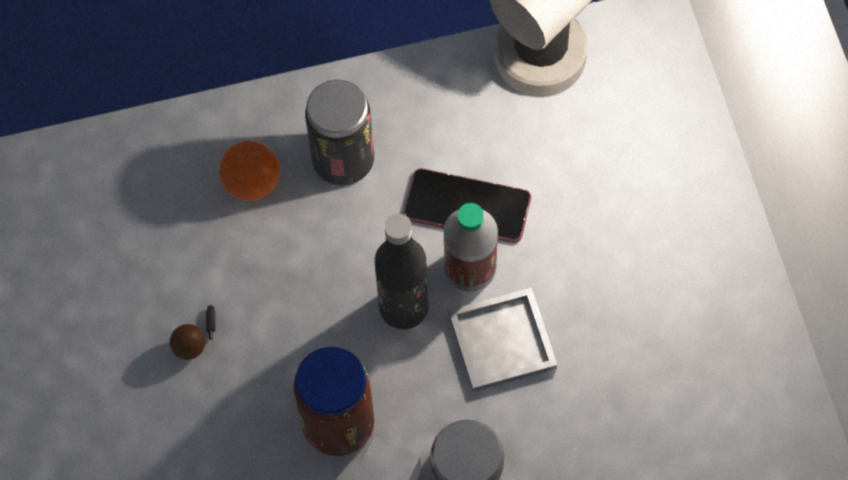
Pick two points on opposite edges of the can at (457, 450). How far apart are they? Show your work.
Physical span ≈ 8.3 cm
Opposite edges: (431, 450), (503, 450)
Apparent span = 503 - 431 = 72 px
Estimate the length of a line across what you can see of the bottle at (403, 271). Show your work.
Physical span ≈ 5.8 cm
Opposite edges: (375, 273), (426, 270)
Apparent span = √((426 - 375)² + (273 - 270)²) = 51 px
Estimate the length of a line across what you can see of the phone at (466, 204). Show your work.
Physical span ≈ 15.0 cm
Opposite edges: (408, 193), (526, 217)
Apparent span = √((526 - 408)² + (217 - 193)²) = 120 px
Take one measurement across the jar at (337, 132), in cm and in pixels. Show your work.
Physical span ≈ 7.5 cm
Opposite edges: (308, 135), (371, 129)
Apparent span = √((371 - 308)² + (135 - 129)²) = 63 px
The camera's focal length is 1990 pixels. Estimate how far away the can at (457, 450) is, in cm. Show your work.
Depth = focal length · physical span / apparent span = 1990 · 8.3 / 72 = 229.4 cm
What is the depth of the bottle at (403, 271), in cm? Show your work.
Depth = focal length · physical span / apparent span = 1990 · 5.8 / 51 = 226.3 cm
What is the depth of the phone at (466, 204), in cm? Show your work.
Depth = focal length · physical span / apparent span = 1990 · 15.0 / 120 = 248.8 cm
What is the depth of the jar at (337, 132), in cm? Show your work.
Depth = focal length · physical span / apparent span = 1990 · 7.5 / 63 = 236.9 cm
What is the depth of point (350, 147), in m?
2.385
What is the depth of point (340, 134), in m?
2.355
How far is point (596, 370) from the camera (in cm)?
237.0
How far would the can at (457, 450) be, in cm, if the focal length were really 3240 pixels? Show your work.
Depth = focal length · physical span / apparent span = 3240 · 8.3 / 72 = 373.5 cm
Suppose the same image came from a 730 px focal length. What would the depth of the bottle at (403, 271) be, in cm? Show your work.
Depth = focal length · physical span / apparent span = 730 · 5.8 / 51 = 83.0 cm
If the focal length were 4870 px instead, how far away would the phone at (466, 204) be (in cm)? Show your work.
Depth = focal length · physical span / apparent span = 4870 · 15.0 / 120 = 608.8 cm
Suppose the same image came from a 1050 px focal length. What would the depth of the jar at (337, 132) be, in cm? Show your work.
Depth = focal length · physical span / apparent span = 1050 · 7.5 / 63 = 125.0 cm
